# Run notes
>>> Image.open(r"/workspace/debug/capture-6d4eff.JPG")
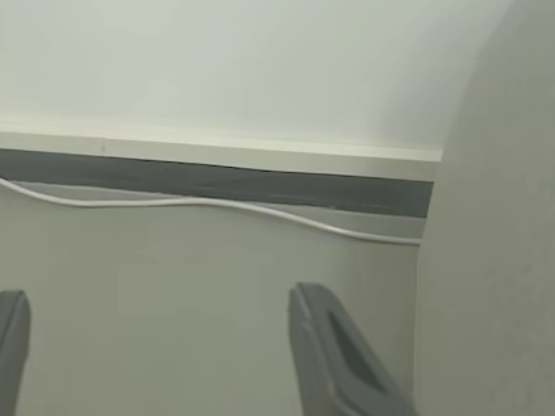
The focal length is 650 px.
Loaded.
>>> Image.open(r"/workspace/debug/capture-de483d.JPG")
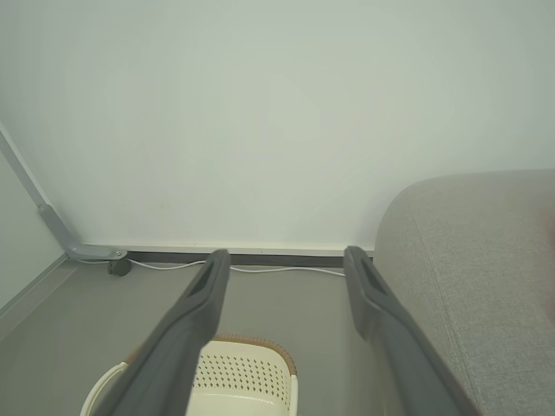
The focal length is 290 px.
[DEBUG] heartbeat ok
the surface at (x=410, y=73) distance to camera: 54 cm
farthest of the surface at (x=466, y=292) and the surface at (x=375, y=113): The surface at (x=375, y=113)
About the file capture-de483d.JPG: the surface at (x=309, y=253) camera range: 81 cm
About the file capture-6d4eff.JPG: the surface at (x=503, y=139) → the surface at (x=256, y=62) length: 33 cm
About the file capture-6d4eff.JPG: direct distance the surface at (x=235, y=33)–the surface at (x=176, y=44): 6 cm
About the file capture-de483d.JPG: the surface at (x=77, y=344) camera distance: 70 cm
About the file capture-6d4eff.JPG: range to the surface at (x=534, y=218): 23 cm
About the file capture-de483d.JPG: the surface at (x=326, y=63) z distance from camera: 56 cm
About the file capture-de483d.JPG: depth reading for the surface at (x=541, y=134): 55 cm
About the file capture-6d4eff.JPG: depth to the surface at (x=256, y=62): 58 cm
